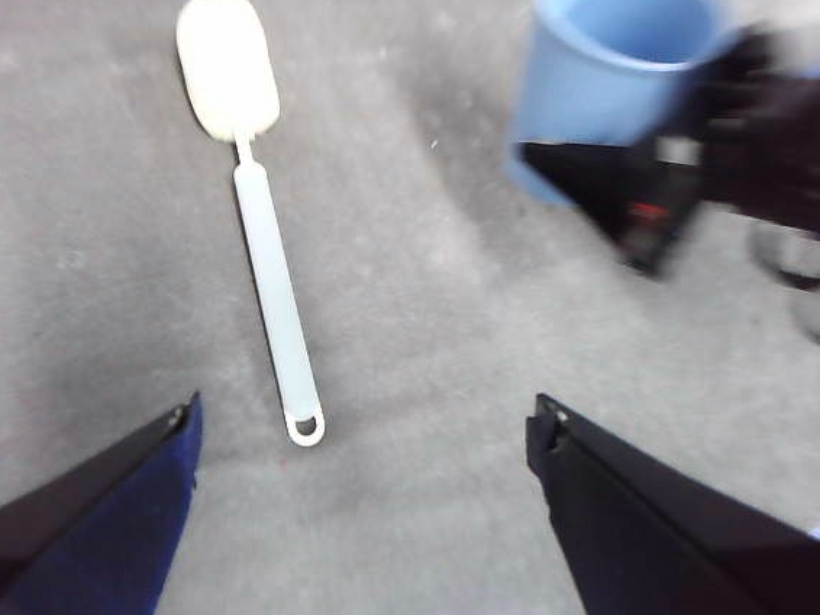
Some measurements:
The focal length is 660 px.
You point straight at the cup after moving 0.140 meters right and 0.079 meters up.
